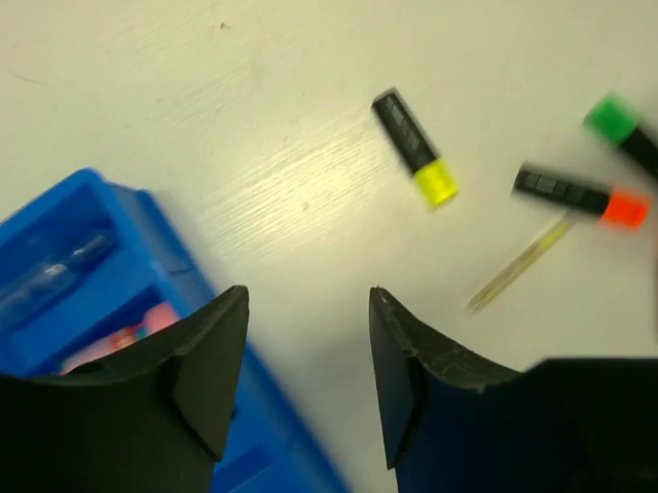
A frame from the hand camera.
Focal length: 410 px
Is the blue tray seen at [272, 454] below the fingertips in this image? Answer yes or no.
Yes.
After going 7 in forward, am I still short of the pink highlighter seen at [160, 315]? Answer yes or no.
No.
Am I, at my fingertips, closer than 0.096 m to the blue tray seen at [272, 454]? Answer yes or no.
No.
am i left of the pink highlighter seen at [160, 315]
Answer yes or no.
No.
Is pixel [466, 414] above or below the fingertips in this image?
Below.
